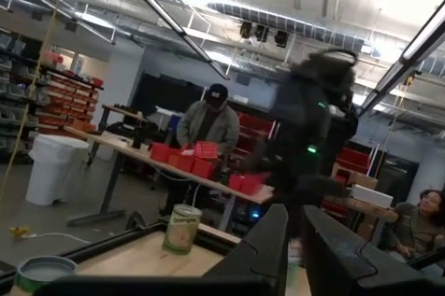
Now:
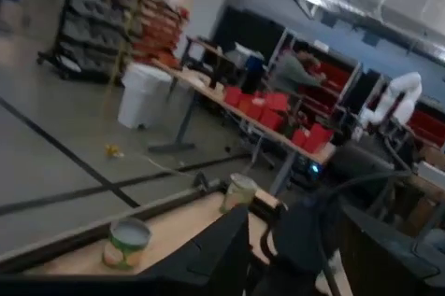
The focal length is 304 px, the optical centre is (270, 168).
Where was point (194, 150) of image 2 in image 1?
[123, 218]
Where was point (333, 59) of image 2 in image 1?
[253, 110]
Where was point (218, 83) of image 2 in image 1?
[142, 144]
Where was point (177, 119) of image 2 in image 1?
[99, 189]
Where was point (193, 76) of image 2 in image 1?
[114, 138]
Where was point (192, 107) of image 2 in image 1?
[116, 174]
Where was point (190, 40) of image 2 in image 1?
[107, 108]
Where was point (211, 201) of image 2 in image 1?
[150, 241]
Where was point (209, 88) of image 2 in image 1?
[133, 148]
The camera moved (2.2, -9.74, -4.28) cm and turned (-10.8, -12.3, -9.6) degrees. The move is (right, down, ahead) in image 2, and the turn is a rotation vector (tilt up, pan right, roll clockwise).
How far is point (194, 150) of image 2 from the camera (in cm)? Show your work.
Match in image 1: (123, 218)
Lens distortion: small
With the camera's turn undone = (123, 218) rotated by (10.8, 12.3, 9.6) degrees = (196, 141)
Parallax in y = 141 - 150 = -9 px, too small to triangulate
Depth ~ 344.3 cm
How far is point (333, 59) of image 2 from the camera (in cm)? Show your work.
Match in image 1: (253, 110)
Lens distortion: small
With the camera's turn undone = (253, 110) rotated by (10.8, 12.3, 9.6) degrees = (335, 50)
Parallax in y = 50 - 59 = -9 px, too small to triangulate
Depth ~ 446.8 cm
